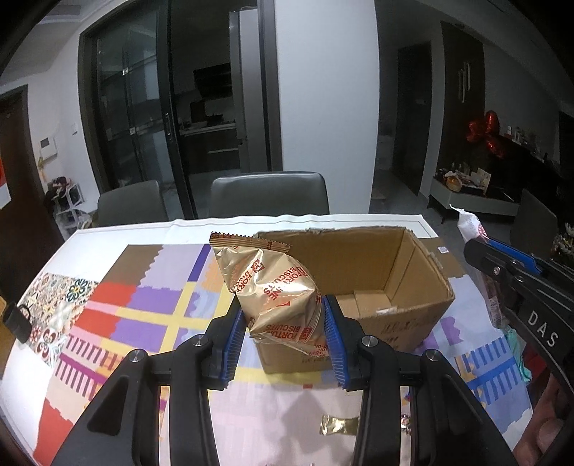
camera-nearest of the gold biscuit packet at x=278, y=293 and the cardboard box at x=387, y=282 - The gold biscuit packet.
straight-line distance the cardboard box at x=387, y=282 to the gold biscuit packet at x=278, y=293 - 13 in.
